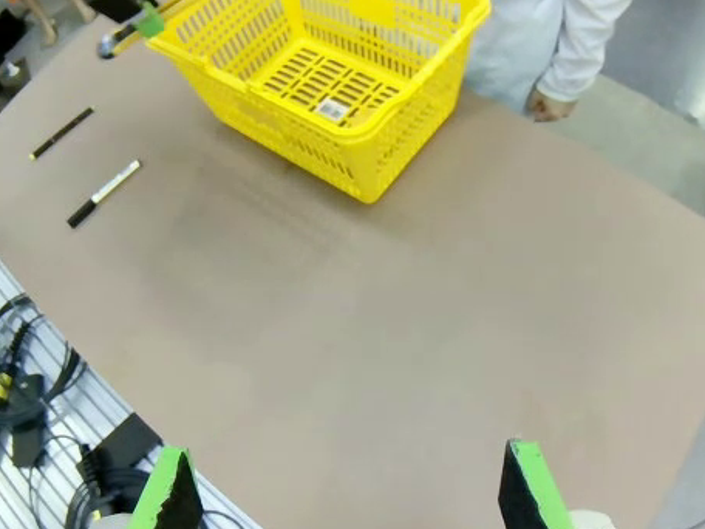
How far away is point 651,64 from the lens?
173.7cm

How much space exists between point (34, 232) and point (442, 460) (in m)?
0.670

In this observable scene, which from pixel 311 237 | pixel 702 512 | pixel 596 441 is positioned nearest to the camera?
pixel 596 441

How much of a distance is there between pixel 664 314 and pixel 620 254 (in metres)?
0.084

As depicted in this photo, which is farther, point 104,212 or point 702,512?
point 702,512

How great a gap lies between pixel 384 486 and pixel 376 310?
19.8cm

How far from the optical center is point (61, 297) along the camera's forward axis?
0.722m

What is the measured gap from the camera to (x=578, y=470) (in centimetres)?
50.5

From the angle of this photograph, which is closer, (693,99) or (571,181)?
(571,181)

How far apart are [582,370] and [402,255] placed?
0.243 m

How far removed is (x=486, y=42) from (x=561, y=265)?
1.059ft

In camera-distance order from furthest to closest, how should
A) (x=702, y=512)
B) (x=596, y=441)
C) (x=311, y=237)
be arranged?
(x=702, y=512) > (x=311, y=237) > (x=596, y=441)

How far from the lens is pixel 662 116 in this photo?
164.2cm

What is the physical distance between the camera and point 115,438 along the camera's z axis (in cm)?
65.5

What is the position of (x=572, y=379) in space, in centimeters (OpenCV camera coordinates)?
(22.7, 11.7, 54.3)

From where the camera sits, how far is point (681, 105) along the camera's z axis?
1.642m

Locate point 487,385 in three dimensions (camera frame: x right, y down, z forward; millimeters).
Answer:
(141, 126, 568)

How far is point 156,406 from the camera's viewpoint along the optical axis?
647 millimetres

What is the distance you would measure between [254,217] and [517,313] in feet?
1.186

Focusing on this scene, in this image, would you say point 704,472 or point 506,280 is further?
point 704,472

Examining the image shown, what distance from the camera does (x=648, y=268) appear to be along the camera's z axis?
563mm

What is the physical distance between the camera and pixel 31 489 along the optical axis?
66.9 cm

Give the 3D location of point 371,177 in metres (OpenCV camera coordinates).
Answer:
(0.021, -0.095, 0.607)
